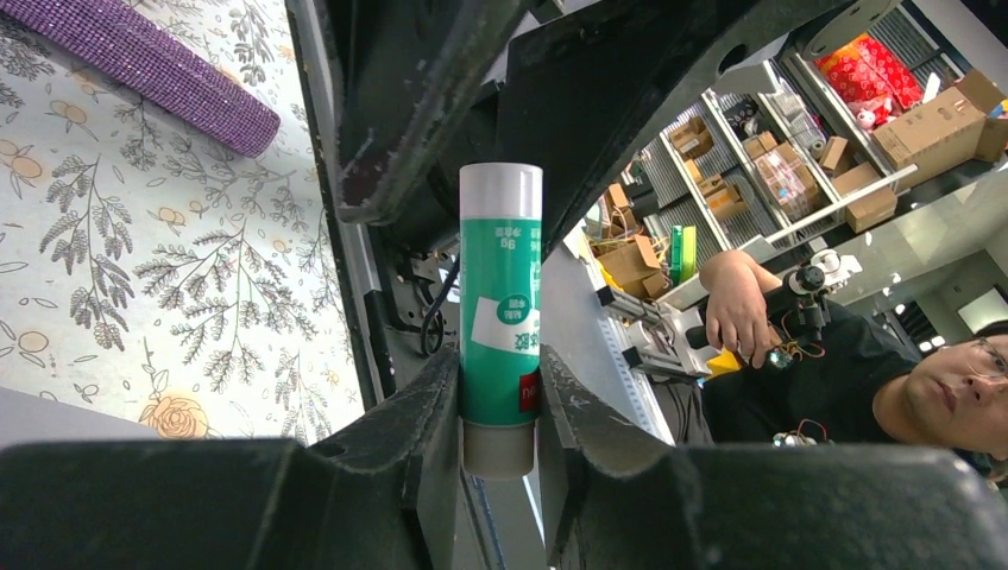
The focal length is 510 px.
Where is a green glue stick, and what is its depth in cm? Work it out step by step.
Pixel: (498, 187)
Endpoints: (501, 163), (501, 479)
Size in pixels = 479 - 163 = 316 px
Physical size ≈ 7.3 cm
Depth = focal length * physical size / size in pixels = 510 * 7.3 / 316 = 11.8 cm
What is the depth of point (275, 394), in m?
0.285
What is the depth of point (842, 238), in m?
3.649
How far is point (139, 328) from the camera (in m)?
0.243
